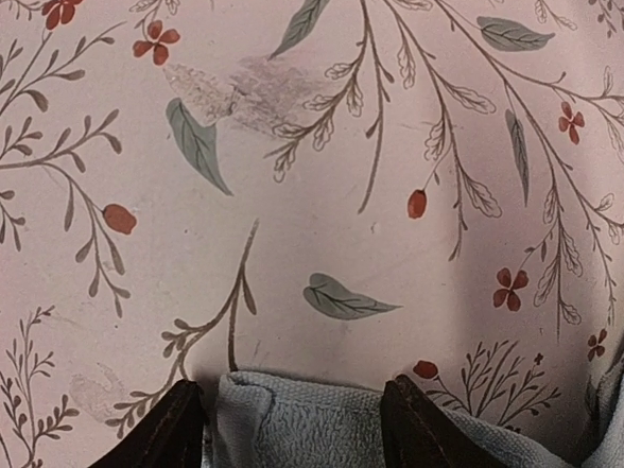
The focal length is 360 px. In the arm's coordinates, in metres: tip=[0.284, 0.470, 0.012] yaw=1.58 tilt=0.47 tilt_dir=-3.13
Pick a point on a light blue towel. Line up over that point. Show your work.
Light blue towel: pixel (276, 422)
Where the gripper would land: (290, 395)
Offset right in the image ≈ -0.005 m
Offset up in the image ≈ -0.009 m
Image right, in the arm's axes = (cos(yaw), sin(yaw)) = (cos(1.58), sin(1.58)) = (-0.009, 1.000)
Image up, in the arm's axes = (-sin(yaw), cos(yaw)) = (-1.000, -0.009)
Move = offset right × image right + offset up × image up = -0.005 × (-0.009, 1.000) + (-0.009) × (-1.000, -0.009) = (0.009, -0.005) m
Goal = tip + move = (0.284, 0.470) + (0.009, -0.005) = (0.293, 0.465) m
Distance to move = √(0.009² + (-0.005)²) = 0.010 m
Already lined up (within 0.02 m)? 0.010 < 0.02, so yes
